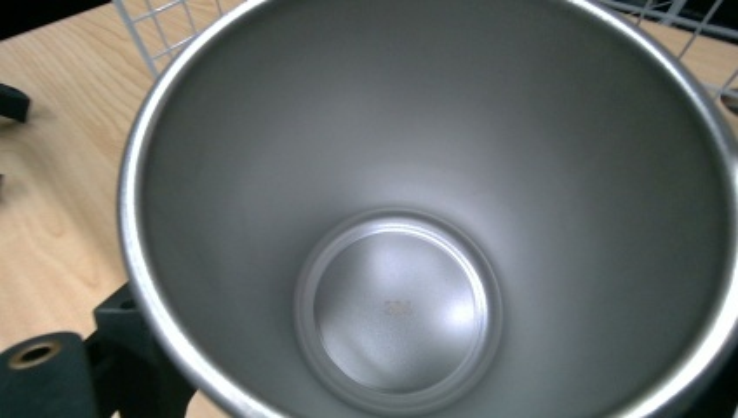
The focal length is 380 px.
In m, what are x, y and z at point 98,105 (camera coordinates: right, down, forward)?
(-0.211, -0.081, 0.294)

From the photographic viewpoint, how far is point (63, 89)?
0.308 metres

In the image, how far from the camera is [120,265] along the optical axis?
205 millimetres

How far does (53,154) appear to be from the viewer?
0.262 meters

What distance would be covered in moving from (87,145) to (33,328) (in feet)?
0.448

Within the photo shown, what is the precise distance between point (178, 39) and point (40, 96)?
0.394ft

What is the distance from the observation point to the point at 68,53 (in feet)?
1.123

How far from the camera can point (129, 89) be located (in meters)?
0.306

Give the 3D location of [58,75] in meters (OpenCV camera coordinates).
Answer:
(-0.265, -0.114, 0.321)

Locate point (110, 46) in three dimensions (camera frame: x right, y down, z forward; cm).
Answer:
(-23.9, -15.0, 34.7)

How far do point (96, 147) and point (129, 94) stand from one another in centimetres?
6.0

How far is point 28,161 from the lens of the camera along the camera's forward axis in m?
0.258

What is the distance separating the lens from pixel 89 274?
0.202 meters

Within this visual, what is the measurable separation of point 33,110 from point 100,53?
0.083m

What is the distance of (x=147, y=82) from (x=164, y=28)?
8.8cm

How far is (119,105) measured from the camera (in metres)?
0.293

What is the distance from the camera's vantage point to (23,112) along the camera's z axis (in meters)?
0.276
